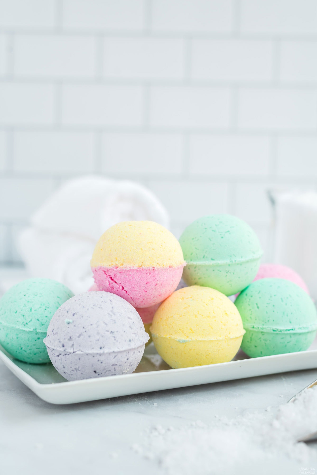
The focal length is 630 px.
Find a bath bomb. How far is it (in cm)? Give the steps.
Location: (95, 336)
Edge pixels: (46, 344), (144, 329)
Apparent size = √((144 - 46)² + (344 - 329)²) = 99 px
Physical size ≈ 6.3 cm
Depth = focal length · physical size / apparent size = 630 · 6.3 / 99 = 40.1 cm
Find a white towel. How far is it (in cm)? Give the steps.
Location: (81, 226)
Edge pixels: (26, 265), (144, 186)
Apparent size = √((144 - 26)² + (265 - 186)²) = 142 px
Physical size ≈ 16.6 cm
Depth = focal length · physical size / apparent size = 630 · 16.6 / 142 = 73.6 cm
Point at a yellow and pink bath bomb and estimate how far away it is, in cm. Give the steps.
Location: (138, 262)
Edge pixels: (94, 251), (181, 273)
Apparent size = √((181 - 94)² + (273 - 251)²) = 90 px
Physical size ≈ 6.3 cm
Depth = focal length · physical size / apparent size = 630 · 6.3 / 90 = 44.1 cm
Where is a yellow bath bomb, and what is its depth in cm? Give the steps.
Location: (196, 328)
Edge pixels: (151, 332), (241, 323)
Apparent size = √((241 - 151)² + (332 - 323)²) = 90 px
Physical size ≈ 6.3 cm
Depth = focal length · physical size / apparent size = 630 · 6.3 / 90 = 44.1 cm
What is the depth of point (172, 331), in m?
0.437
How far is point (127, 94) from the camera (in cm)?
100.2
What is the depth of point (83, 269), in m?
0.736
